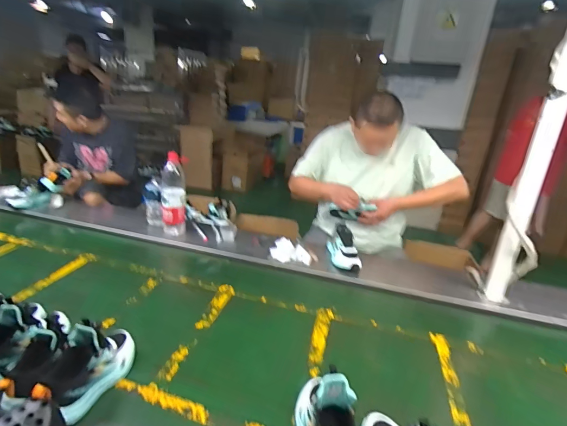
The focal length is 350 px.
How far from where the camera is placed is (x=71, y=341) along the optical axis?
2.119 ft

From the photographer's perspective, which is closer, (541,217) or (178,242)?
(178,242)

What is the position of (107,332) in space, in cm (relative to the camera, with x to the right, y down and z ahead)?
(-42.1, 28.5, 79.3)

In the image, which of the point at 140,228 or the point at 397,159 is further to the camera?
the point at 140,228

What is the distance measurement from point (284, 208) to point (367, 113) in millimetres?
1757

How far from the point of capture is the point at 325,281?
47.46 inches

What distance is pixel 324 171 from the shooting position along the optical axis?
153.5 centimetres

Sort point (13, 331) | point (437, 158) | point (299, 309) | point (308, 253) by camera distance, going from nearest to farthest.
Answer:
1. point (13, 331)
2. point (299, 309)
3. point (308, 253)
4. point (437, 158)

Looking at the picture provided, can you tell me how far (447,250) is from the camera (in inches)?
69.47

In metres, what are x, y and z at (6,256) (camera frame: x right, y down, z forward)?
(-0.920, 0.143, 1.066)

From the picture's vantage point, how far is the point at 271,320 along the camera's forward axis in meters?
0.942

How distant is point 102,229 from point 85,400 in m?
0.847

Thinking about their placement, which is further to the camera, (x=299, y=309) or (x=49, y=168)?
(x=49, y=168)

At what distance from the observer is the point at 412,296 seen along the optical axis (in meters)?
1.215

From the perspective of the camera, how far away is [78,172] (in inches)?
58.87

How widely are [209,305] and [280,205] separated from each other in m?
2.077

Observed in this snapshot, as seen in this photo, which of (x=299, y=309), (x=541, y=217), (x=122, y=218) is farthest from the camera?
(x=541, y=217)

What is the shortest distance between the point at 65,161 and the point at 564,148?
271.2 centimetres

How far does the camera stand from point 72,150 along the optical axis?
171.7 centimetres

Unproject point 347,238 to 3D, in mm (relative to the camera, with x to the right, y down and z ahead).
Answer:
(215, 88, 1215)

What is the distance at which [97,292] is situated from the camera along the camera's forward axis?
36.90 inches

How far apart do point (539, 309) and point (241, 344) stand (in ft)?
2.936

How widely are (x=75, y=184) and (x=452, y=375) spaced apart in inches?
61.07
